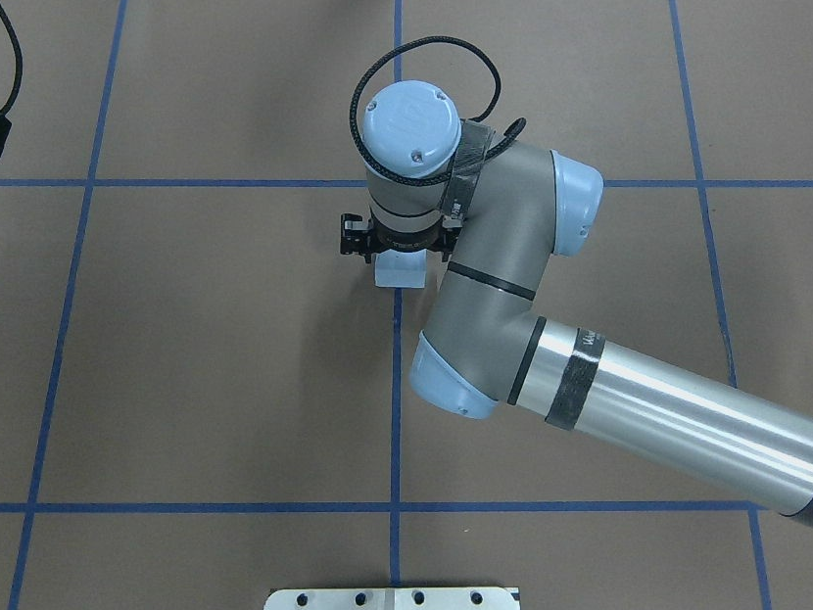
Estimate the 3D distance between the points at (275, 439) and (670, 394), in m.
0.459
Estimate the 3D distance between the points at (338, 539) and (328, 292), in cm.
28.4
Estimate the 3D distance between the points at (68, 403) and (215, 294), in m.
0.206
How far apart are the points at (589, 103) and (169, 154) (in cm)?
57.2
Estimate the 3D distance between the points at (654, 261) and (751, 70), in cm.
34.1
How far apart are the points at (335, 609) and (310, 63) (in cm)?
69.5
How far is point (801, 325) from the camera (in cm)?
83.4
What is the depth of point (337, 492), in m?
0.762
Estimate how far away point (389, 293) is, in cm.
84.7
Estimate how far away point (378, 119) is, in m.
0.515
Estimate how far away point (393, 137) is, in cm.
51.0
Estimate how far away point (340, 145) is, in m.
0.919
